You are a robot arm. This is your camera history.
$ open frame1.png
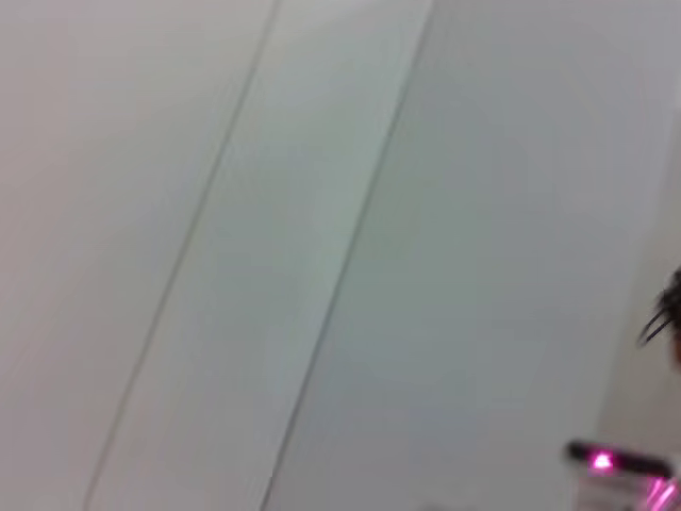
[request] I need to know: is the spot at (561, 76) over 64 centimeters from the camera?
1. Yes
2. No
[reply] 1
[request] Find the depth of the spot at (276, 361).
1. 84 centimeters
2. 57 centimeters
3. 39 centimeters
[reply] 1
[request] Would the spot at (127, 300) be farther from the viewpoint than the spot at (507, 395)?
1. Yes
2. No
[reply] 2
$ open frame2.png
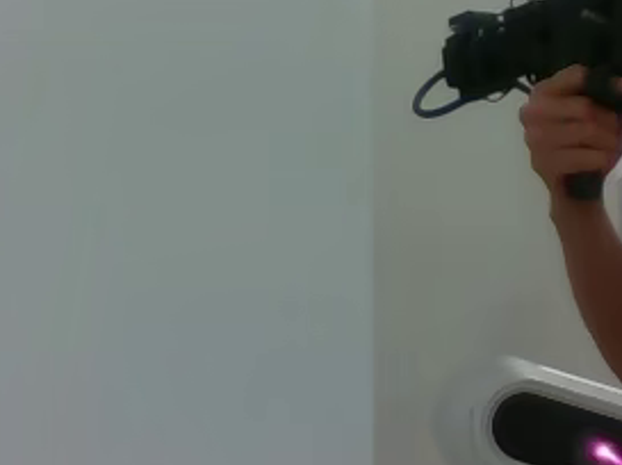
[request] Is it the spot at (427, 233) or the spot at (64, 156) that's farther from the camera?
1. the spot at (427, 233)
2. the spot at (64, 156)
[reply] 1
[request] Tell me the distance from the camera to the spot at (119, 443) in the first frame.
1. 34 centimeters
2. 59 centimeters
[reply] 2
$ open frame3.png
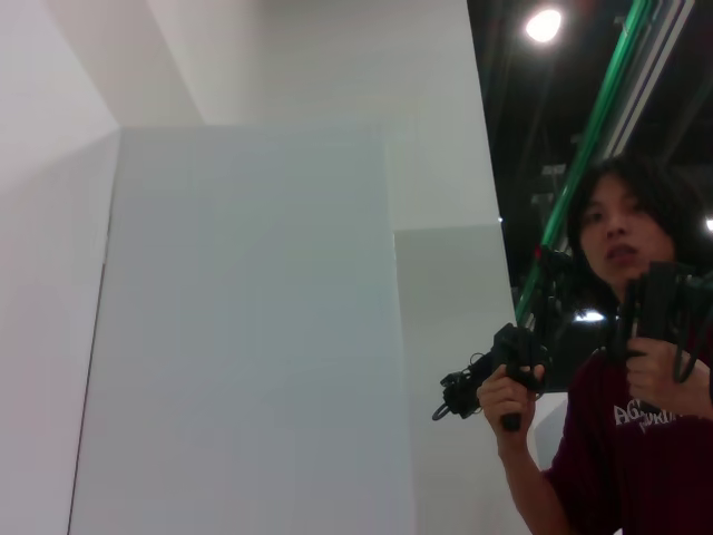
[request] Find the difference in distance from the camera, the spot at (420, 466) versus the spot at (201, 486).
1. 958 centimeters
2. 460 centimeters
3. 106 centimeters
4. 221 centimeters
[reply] 3
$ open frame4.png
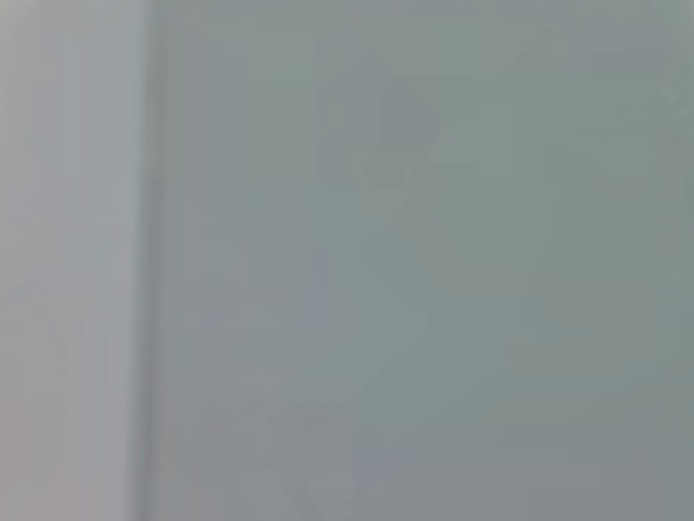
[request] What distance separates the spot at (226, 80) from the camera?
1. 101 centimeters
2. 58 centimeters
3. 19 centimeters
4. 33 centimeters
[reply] 1
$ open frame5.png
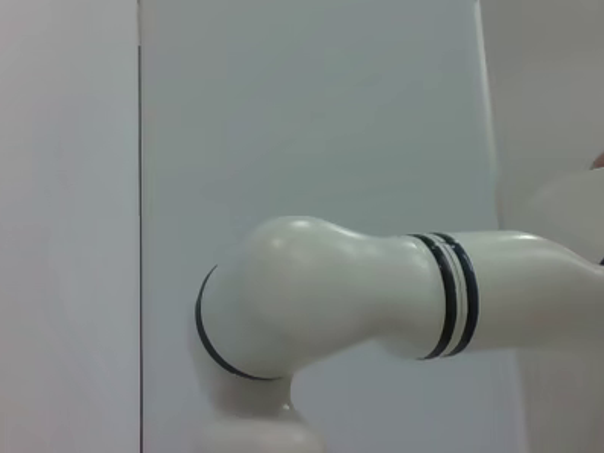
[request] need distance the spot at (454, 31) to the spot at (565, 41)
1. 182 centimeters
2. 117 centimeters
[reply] 2
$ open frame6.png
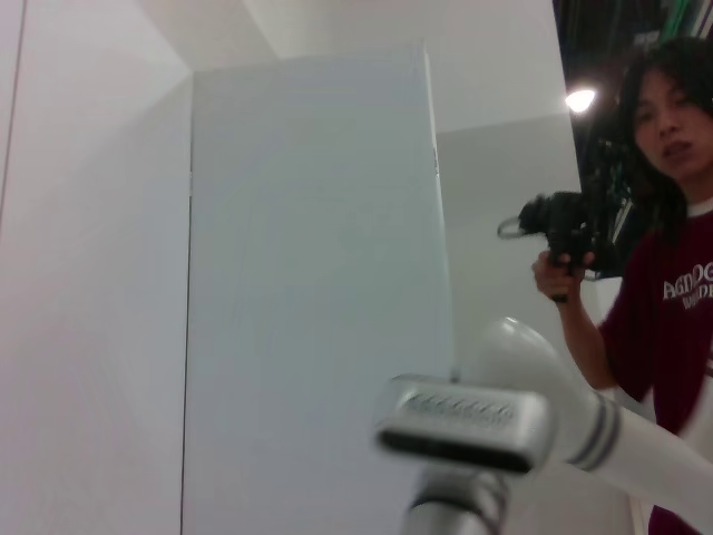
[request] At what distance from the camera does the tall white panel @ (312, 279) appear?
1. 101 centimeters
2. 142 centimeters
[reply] 1
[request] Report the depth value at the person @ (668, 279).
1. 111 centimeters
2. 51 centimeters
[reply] 1
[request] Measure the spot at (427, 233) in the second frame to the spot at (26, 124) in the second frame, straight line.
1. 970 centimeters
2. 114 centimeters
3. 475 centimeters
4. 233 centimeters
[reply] 2
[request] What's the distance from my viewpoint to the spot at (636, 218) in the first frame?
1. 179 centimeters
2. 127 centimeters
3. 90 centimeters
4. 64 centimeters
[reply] 3
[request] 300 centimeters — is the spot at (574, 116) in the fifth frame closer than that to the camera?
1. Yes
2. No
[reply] 1
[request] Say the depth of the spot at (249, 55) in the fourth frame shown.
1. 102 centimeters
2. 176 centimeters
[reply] 1
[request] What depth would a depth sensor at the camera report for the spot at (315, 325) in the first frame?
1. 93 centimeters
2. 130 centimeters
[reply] 1
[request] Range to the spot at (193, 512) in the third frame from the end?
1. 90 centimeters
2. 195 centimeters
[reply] 1
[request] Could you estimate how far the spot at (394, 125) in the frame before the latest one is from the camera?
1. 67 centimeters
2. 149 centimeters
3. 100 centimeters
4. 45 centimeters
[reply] 3
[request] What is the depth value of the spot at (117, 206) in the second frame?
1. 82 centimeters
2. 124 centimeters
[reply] 1
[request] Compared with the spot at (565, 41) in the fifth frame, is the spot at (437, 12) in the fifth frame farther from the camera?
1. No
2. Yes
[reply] 1
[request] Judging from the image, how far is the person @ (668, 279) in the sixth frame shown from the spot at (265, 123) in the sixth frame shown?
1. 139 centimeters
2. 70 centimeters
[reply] 2
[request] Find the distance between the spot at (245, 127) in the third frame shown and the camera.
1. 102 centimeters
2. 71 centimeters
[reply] 1
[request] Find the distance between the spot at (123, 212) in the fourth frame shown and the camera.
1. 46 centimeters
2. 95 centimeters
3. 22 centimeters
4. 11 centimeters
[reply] 2
